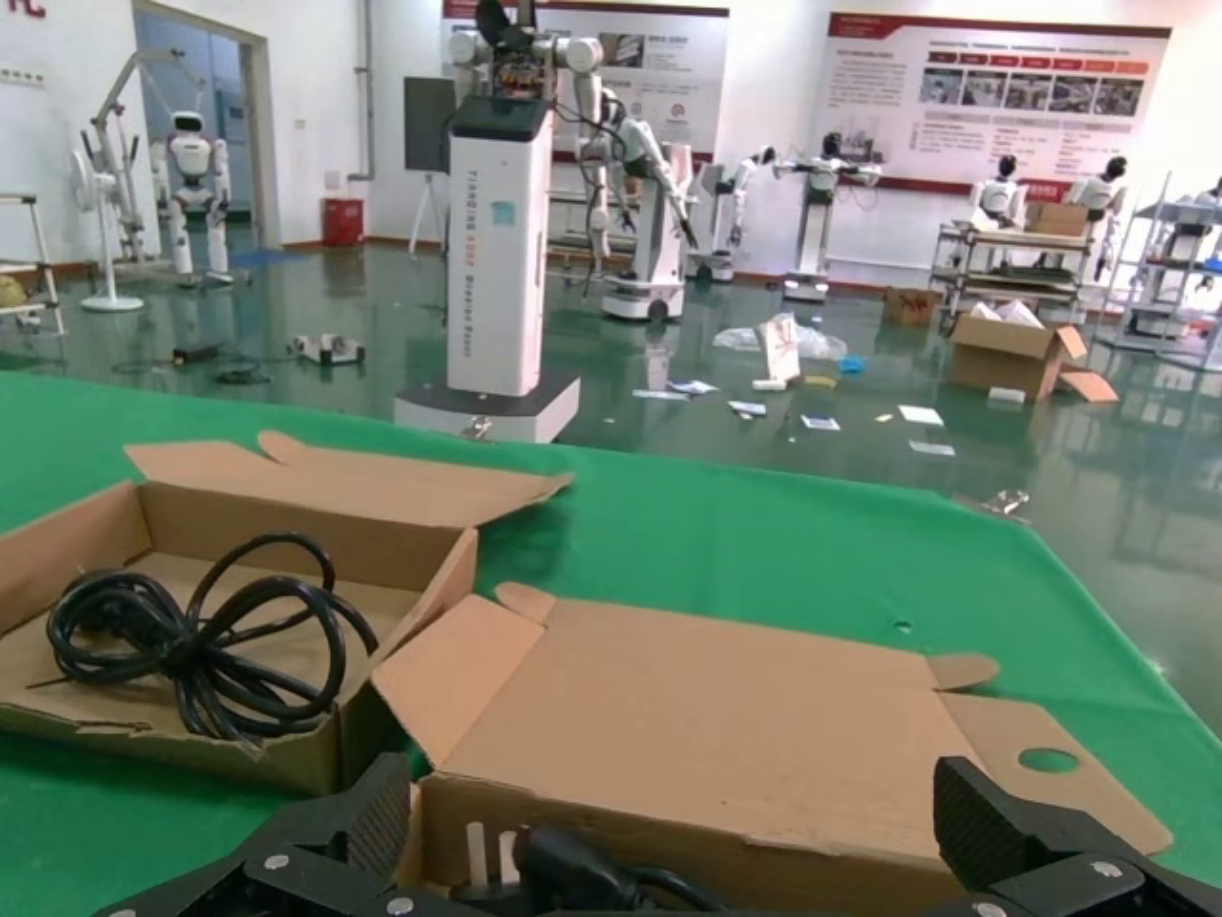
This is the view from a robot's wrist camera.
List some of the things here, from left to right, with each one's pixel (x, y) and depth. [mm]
white standing fan: [90, 188], 4580 mm
coiled black cable: [107, 627], 424 mm
white humanoid robot: [201, 161], 4877 mm
red box: [342, 218], 6429 mm
open brown cardboard box: [400, 533], 495 mm
white mobile robot: [495, 383], 2625 mm
white humanoid robot: [652, 289], 5129 mm
red and white poster: [665, 63], 6219 mm
white humanoid robot: [716, 264], 6604 mm
open brown cardboard box: [764, 767], 320 mm
white humanoid robot: [808, 281], 6505 mm
clear plastic bag: [812, 344], 4950 mm
red and white poster: [936, 104], 6026 mm
open brown cardboard box: [988, 354], 4358 mm
white humanoid robot: [997, 203], 5992 mm
white humanoid robot: [1104, 195], 5623 mm

